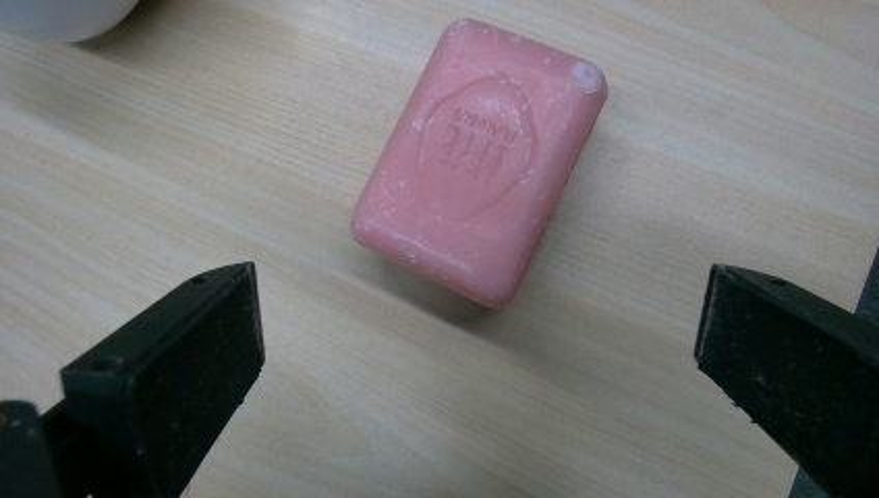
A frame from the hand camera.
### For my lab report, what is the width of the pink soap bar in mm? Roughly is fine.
50 mm

